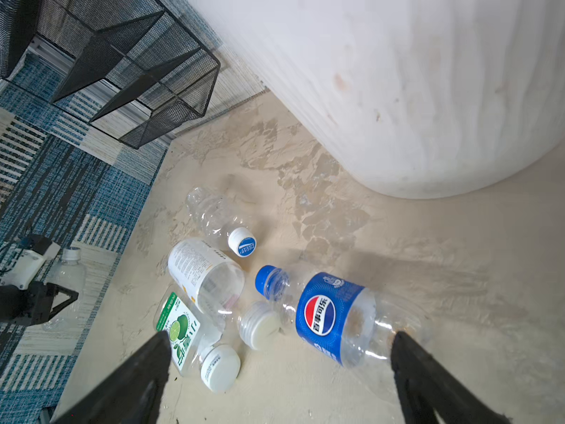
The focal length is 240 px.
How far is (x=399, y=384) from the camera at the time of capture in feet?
0.290

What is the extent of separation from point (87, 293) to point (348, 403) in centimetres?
72.4

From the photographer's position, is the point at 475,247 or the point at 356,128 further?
the point at 475,247

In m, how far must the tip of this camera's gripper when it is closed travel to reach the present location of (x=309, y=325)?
0.096

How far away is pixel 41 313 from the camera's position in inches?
17.13

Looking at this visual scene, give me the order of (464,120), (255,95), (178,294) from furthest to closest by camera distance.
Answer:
(255,95) > (178,294) > (464,120)

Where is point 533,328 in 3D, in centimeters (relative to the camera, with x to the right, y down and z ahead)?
(16.1, 6.9, 15.3)

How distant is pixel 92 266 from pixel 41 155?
0.928ft

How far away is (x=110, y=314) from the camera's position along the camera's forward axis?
0.538 meters

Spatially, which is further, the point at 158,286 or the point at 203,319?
the point at 158,286

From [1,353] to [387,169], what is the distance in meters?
0.833

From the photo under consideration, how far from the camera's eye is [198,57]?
1.567ft

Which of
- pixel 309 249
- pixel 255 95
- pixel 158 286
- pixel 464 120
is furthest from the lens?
pixel 255 95

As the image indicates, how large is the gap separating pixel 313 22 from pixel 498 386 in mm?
223

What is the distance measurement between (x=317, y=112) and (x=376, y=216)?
13.2 cm

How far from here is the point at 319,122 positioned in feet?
0.551

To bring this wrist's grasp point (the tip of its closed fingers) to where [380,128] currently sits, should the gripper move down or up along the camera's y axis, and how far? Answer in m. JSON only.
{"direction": "up", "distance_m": 0.098}

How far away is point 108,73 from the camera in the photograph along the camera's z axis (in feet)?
1.831

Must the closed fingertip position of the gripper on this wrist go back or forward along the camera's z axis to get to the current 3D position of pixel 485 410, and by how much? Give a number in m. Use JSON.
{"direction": "back", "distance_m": 0.033}

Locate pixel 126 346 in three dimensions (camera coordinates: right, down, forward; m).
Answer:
(-0.292, 0.233, 0.445)

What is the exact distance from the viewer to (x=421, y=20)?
0.294 ft

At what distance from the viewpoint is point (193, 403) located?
0.298 metres

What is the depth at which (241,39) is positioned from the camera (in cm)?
12.6

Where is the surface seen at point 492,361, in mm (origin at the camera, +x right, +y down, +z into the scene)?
(139, 92, 158)

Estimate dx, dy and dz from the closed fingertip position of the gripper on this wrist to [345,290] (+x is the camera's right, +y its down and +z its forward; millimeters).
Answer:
(47, 5, 83)

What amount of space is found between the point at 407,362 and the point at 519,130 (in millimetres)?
151
